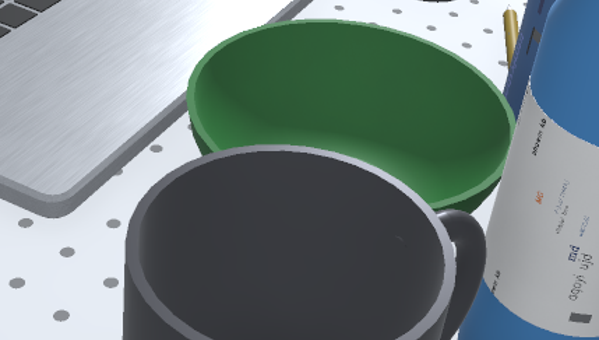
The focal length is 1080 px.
Operator: Under 26 in from the camera, the bowl at 358,104? True or false?
Robot: True.
Operator: So how far away from us is the mug at 286,294 in this picture? (in inches) Number only.
Robot: 13.8
Operator: Would the point at 25,42 be more than 47 in from the camera in this shot? True or false?
Robot: False.
Operator: What distance separates the point at 513,17 from the camera? (in inches) Number only.
Robot: 23.2
Operator: Which is further into the scene, the point at 474,137 or the point at 351,288?
Robot: point at 474,137
